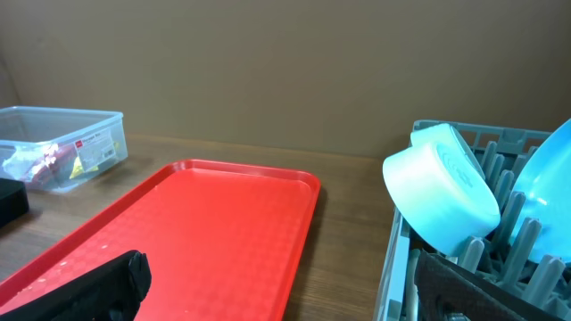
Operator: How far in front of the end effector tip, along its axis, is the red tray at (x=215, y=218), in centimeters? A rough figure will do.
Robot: 28
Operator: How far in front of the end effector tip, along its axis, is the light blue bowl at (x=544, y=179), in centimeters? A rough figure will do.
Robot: 23
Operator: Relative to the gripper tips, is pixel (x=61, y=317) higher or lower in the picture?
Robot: lower
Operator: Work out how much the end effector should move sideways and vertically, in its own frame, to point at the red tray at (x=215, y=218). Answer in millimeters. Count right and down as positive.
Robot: -100, 183
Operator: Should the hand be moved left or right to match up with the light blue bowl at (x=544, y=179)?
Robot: right
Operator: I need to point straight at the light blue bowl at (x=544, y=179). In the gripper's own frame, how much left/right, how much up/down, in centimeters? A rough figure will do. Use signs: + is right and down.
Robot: 31, 9
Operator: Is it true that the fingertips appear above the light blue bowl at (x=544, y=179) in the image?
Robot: no
